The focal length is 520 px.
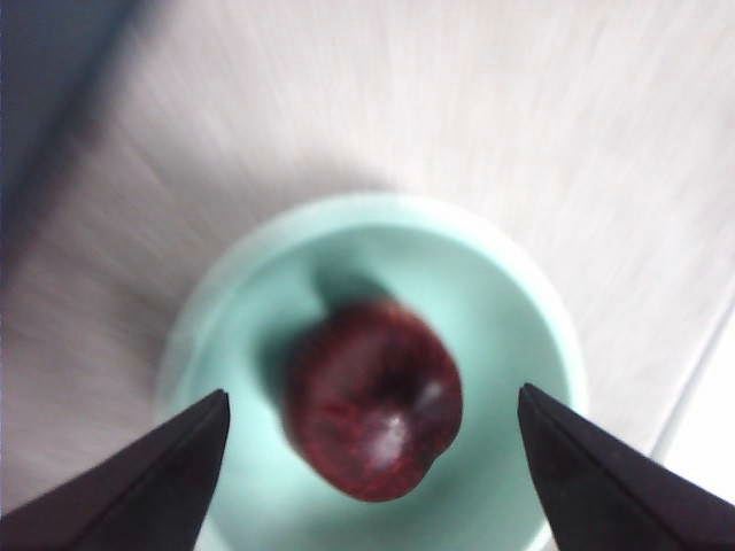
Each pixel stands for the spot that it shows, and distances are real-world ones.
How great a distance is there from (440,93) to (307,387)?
12.5 cm

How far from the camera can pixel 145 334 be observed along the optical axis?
7.45 inches

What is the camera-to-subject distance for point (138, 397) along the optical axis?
0.19 meters

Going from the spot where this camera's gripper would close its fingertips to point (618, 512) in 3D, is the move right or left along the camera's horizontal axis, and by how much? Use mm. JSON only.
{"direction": "right", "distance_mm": 36}

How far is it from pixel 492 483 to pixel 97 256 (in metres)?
0.16

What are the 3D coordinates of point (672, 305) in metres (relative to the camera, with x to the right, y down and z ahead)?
(0.122, 0.012, 0.217)

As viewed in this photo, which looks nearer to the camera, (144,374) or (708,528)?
(708,528)

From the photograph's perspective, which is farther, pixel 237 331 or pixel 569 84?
pixel 569 84

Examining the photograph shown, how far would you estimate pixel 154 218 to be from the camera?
7.45 inches

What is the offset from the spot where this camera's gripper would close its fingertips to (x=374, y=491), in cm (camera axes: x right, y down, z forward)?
(-0.1, 3.2, 2.6)

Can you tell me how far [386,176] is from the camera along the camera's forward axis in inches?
7.90

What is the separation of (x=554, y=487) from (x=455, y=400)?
5.2 centimetres

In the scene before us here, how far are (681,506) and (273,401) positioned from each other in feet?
0.45

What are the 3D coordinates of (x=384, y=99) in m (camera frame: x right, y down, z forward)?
(0.003, -0.068, 0.199)

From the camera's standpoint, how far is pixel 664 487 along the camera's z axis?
78mm

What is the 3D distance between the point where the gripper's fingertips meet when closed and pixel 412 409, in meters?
0.02

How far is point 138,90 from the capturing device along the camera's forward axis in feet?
0.61

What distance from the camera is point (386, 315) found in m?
0.16

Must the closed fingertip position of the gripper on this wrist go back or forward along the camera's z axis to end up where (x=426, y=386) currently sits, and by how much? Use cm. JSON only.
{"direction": "forward", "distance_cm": 2.3}

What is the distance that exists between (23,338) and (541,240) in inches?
7.67

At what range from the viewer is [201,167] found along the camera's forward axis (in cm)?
19.1

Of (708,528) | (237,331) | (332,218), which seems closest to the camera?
(708,528)

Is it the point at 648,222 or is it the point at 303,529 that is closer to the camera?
the point at 303,529

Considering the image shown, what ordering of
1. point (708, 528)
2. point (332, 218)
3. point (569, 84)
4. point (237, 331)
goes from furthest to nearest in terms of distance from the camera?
1. point (569, 84)
2. point (237, 331)
3. point (332, 218)
4. point (708, 528)

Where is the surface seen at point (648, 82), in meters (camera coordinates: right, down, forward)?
(0.111, -0.079, 0.213)

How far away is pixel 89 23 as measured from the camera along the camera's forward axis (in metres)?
0.18
